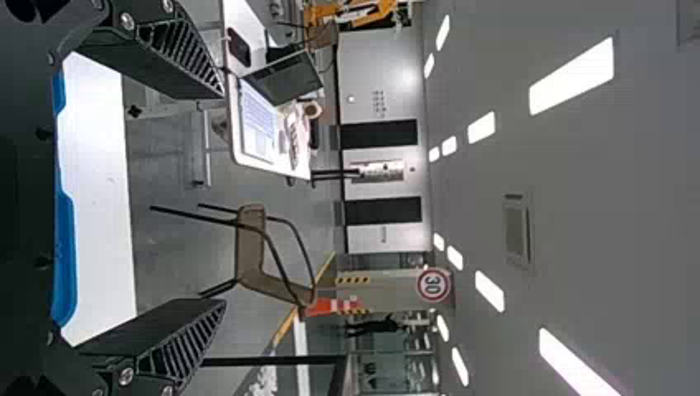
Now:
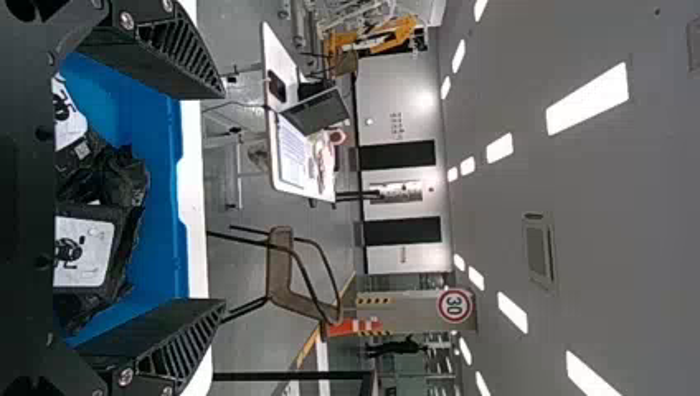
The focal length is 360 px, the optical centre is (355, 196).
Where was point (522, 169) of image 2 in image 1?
[504, 149]
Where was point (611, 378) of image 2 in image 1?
[582, 355]
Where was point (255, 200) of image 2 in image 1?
[225, 177]
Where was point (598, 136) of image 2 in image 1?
[581, 115]
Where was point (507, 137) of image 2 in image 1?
[489, 117]
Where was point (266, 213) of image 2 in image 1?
[239, 191]
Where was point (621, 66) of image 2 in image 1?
[608, 42]
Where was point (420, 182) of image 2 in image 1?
[401, 162]
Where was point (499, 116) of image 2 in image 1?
[482, 94]
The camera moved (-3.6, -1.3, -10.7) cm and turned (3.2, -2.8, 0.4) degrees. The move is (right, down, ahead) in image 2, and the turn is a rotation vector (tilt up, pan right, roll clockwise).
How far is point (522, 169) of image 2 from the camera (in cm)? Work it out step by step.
Match in image 1: (504, 149)
Lens distortion: small
Without the rotation = (504, 149) rotated by (-3.2, 2.8, -0.4) degrees = (524, 167)
Shift in x = 524 − 522 = 2 px, too small to triangulate
Estimated depth ≈ 456.2 cm
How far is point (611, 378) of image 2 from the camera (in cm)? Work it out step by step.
Match in image 1: (582, 355)
Lens distortion: small
Without the rotation = (582, 355) rotated by (-3.2, 2.8, -0.4) degrees = (615, 384)
Shift in y = 384 − 378 = 6 px, too small to triangulate
Estimated depth ≈ 287.9 cm
